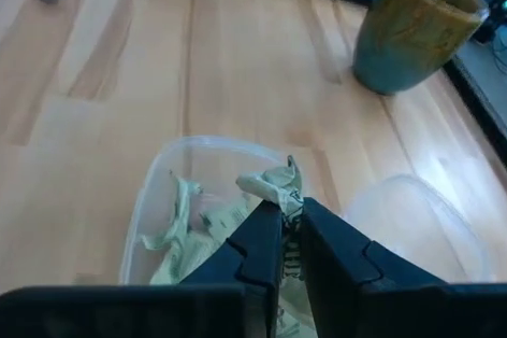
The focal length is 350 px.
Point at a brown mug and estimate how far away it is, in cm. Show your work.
Position in the image: (416, 29)
Endpoints: (368, 9), (450, 57)
Apparent size = sqrt((450 - 368)**2 + (57 - 9)**2) = 95 px
Actual size ~ 9.2 cm
Distance from the camera = focal length * actual size / apparent size = 350 * 9.2 / 95 = 33.9 cm
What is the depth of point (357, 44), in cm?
37.9
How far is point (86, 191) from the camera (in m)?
0.213
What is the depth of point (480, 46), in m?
3.058
